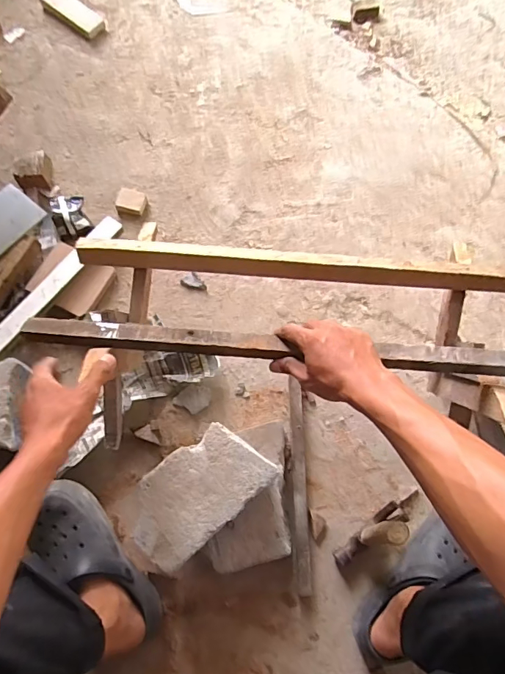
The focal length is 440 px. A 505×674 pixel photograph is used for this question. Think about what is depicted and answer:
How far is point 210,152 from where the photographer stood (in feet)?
3.201

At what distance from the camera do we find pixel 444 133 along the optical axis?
0.978 m

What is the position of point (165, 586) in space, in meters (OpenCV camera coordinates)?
(-0.137, 0.391, 0.648)

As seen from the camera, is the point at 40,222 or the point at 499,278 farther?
the point at 40,222

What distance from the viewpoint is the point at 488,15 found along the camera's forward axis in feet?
3.823

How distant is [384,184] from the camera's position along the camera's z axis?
0.934 metres

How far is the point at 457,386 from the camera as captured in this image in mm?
604

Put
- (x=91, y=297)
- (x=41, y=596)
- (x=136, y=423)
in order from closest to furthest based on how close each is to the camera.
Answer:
(x=41, y=596)
(x=136, y=423)
(x=91, y=297)

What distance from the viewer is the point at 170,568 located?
0.559 m

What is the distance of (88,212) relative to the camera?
0.913m

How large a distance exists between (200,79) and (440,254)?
0.635m

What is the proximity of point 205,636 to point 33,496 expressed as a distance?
0.434 m

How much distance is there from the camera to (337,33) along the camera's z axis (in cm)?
113.0

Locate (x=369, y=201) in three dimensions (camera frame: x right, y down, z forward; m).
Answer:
(0.229, -0.259, 0.923)

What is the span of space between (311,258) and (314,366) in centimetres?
25.3

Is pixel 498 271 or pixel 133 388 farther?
pixel 133 388

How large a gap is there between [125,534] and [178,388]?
0.259 m

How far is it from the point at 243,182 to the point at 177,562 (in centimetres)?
72.4

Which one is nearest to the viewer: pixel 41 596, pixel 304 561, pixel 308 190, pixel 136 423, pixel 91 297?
pixel 41 596

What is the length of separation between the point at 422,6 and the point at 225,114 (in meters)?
0.583

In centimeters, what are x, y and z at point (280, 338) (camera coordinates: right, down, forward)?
(3.2, 0.4, 53.5)

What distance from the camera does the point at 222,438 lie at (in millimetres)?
614
